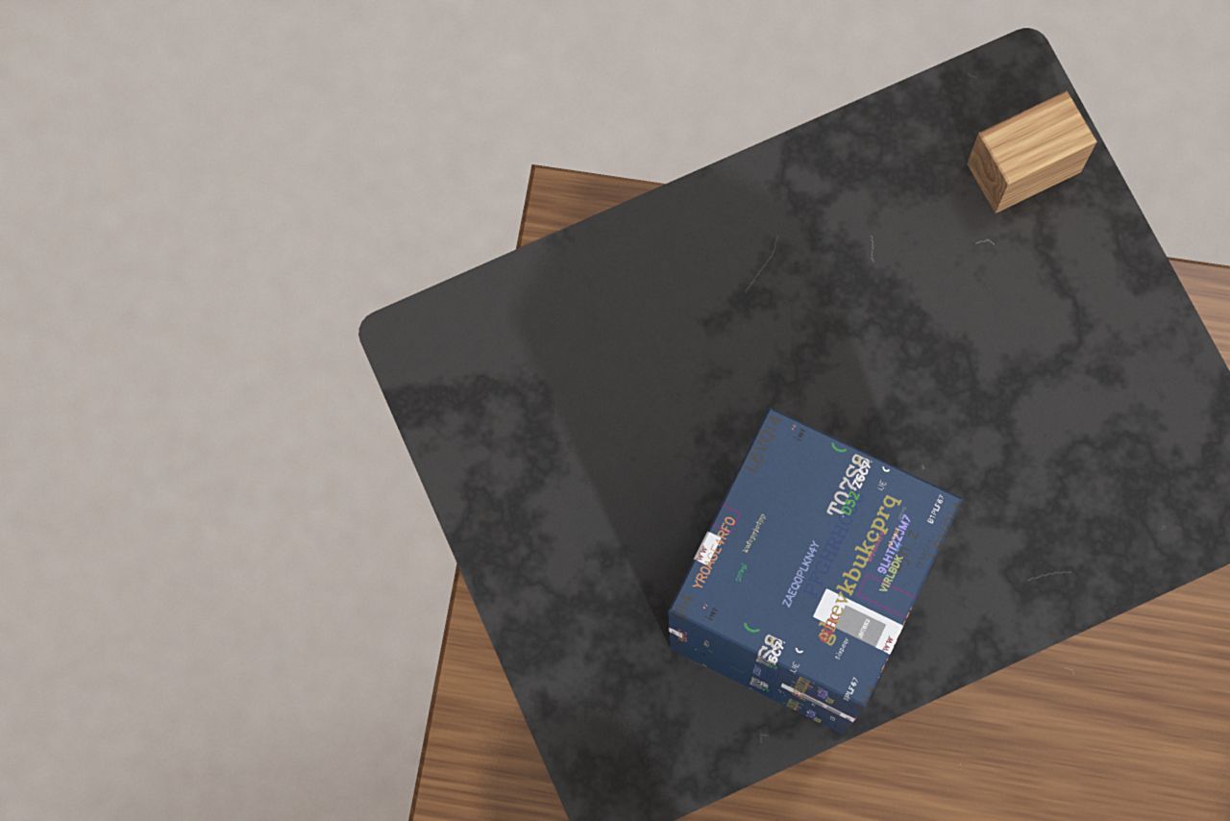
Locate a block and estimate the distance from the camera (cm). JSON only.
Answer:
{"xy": [1031, 152], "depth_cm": 77.7}

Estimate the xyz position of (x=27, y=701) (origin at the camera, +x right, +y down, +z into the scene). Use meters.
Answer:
(-0.436, 0.216, 1.516)

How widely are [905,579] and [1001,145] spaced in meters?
0.195

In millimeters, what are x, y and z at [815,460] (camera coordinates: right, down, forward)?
(67, 17, 684)

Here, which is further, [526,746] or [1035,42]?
[1035,42]

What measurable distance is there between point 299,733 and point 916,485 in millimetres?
913

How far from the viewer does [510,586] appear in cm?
77.8

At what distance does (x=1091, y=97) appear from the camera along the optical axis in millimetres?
1604

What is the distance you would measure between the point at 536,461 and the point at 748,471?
0.424ft

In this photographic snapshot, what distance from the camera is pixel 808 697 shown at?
70.9cm

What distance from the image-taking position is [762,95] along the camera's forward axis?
161.4 cm

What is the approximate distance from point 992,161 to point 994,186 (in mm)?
15

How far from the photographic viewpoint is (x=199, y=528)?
5.065 feet

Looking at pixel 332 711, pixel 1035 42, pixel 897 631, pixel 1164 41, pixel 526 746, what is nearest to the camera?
pixel 897 631

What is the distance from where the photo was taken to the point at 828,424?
789mm

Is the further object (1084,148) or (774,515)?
(1084,148)

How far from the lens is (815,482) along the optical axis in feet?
2.239

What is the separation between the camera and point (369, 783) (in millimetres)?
1493
